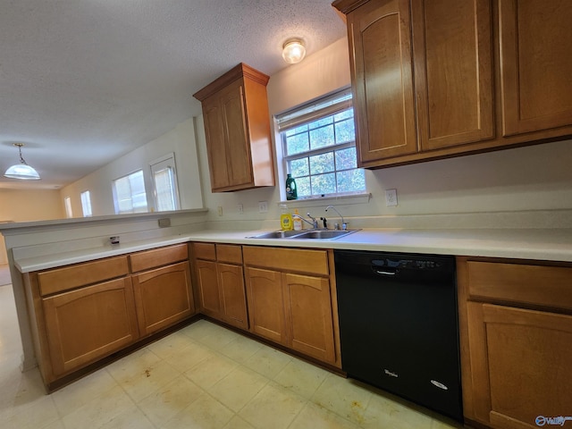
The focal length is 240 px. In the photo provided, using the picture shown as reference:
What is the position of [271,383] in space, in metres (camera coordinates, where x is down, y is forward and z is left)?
(1.08, 1.54, 0.09)

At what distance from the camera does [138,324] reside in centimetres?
201

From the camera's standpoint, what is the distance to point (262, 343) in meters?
1.99

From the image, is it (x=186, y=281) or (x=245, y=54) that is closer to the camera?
(x=245, y=54)

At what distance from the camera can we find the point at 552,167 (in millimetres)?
1267

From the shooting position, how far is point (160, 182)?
392 cm

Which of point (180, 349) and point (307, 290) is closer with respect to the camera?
point (307, 290)

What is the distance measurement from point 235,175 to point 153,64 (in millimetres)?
1114

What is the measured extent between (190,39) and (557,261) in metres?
2.37

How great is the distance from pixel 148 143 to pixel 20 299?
9.35 feet

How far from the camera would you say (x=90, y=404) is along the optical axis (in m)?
1.50

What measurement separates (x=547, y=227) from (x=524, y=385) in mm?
816

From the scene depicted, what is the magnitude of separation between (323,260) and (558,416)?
111 centimetres

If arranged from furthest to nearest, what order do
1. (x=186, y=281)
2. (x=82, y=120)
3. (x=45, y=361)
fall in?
1. (x=82, y=120)
2. (x=186, y=281)
3. (x=45, y=361)

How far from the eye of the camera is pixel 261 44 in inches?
73.5

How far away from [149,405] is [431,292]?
1.72 meters

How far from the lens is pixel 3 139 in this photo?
3.24 metres

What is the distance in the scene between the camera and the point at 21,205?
761 cm

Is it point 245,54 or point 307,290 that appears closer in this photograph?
point 307,290

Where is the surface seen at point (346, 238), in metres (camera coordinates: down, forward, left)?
(0.15, 1.54, -0.39)

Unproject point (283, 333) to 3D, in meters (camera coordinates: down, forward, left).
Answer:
(0.88, 1.77, 0.02)

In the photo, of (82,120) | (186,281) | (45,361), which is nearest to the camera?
(45,361)

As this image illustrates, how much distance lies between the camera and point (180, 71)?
6.97 ft
